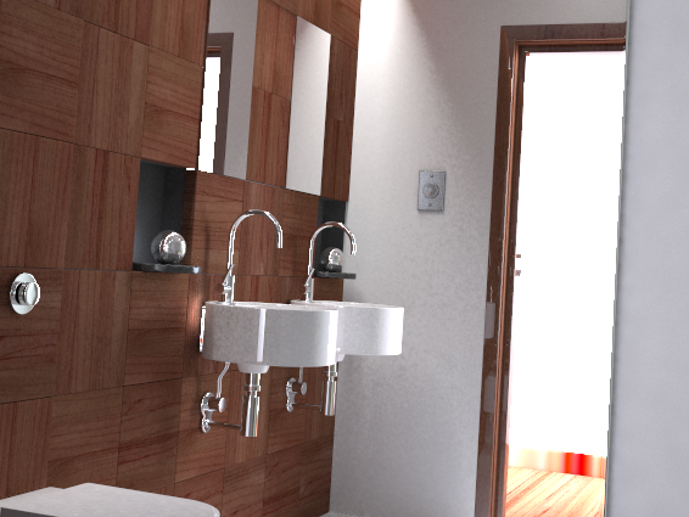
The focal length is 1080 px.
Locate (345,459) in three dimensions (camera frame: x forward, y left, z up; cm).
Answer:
(177, 0, -32)

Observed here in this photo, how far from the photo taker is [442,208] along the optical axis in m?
1.72

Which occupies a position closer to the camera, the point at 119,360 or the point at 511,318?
the point at 511,318

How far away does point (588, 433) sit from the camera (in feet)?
5.33

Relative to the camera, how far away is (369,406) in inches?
69.1

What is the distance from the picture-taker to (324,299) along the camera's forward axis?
179 cm

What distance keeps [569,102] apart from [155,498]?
38.2 inches

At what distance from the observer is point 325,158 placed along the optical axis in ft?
5.89

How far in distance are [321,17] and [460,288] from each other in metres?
0.52

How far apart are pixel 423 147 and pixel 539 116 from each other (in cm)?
19

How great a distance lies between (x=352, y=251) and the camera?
1.77 meters

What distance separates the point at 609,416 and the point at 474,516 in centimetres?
26

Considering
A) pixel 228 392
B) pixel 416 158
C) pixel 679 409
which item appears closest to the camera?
pixel 679 409

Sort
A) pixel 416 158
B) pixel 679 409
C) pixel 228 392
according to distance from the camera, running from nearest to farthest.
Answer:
pixel 679 409
pixel 416 158
pixel 228 392

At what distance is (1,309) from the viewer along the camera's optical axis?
6.67 ft

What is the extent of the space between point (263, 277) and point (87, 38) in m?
0.58

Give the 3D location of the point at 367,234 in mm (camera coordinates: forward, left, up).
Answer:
(1764, -37, 40)

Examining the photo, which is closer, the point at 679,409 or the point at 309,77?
the point at 679,409

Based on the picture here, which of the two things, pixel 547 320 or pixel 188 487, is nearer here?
pixel 547 320

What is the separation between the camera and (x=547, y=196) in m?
1.66

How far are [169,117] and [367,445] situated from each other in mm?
670

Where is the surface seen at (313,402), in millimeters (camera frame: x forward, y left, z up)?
(1791, 51, -235)

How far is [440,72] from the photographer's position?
1725 millimetres
